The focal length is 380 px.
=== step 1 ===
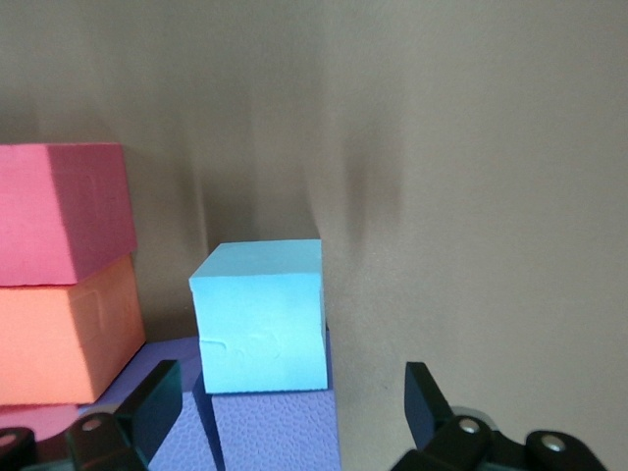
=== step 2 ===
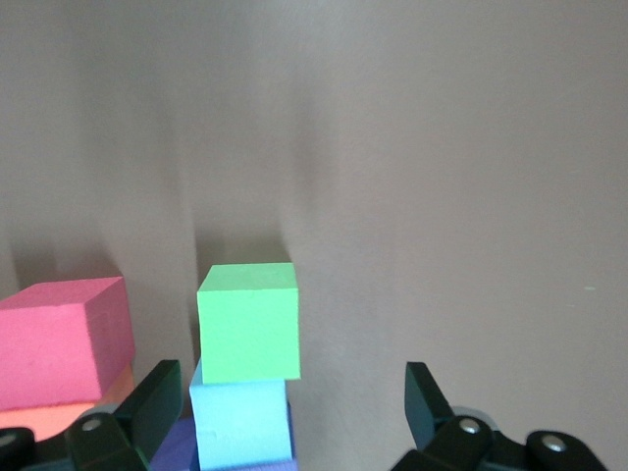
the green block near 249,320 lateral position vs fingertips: left: 2.9 cm
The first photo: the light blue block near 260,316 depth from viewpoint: 16.7 cm
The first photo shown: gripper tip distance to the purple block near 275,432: 3.4 cm
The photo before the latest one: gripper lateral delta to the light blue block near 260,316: left: 1.5 cm
